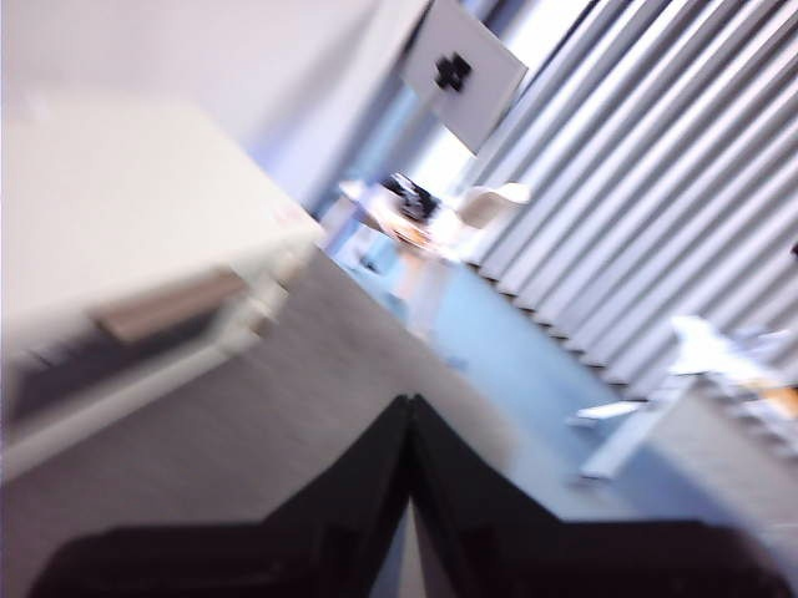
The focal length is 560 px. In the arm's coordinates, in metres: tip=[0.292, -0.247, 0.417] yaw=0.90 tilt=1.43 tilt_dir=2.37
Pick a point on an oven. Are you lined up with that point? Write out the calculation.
Oven: pixel (111, 224)
Spot straight below the gripper: below the picture
Offset right in the picture ≈ -0.139 m
Offset up in the picture ≈ 0.293 m
Picture right, in the arm's axes = (cos(yaw), sin(yaw)) = (cos(0.90), sin(0.90)) = (0.622, 0.783)
Picture up, in the arm's axes = (-sin(yaw), cos(yaw)) = (-0.783, 0.622)
Move = offset right · picture right + offset up · picture up = -0.139 · (0.622, 0.783) + 0.293 · (-0.783, 0.622) = (-0.316, 0.073) m
Goal = tip + move = (0.292, -0.247) + (-0.316, 0.073) = (-0.024, -0.174) m
Length of the move = √((-0.316)² + 0.073²) = 0.324 m
Lined up (within 0.02 m)? 0.324 ≥ 0.02, so no
